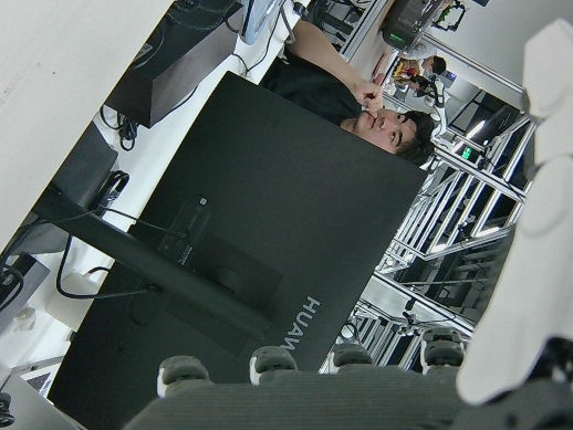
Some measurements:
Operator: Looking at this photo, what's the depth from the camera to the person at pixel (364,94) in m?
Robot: 1.513
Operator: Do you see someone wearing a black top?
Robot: Yes, there is a person in a black top.
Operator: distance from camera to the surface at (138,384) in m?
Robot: 0.699
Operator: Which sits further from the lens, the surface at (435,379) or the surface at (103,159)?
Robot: surface at (103,159)
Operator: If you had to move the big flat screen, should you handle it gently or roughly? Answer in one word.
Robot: Gently
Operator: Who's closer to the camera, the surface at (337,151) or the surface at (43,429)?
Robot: surface at (337,151)
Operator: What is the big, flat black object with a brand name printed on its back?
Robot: It is a computer monitor seen from behind.
